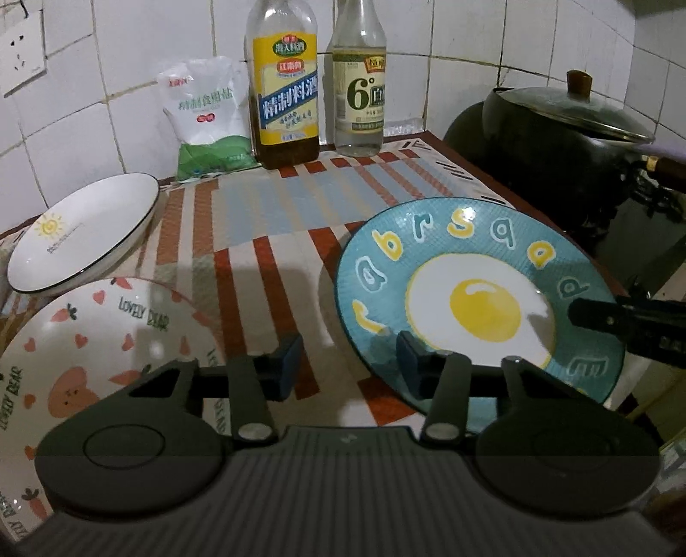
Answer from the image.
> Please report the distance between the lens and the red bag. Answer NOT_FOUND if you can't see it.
NOT_FOUND
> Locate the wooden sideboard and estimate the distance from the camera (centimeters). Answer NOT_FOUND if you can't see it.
NOT_FOUND
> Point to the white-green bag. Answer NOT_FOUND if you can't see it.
(206, 116)
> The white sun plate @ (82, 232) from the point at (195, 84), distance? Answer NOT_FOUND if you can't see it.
22.0 centimetres.
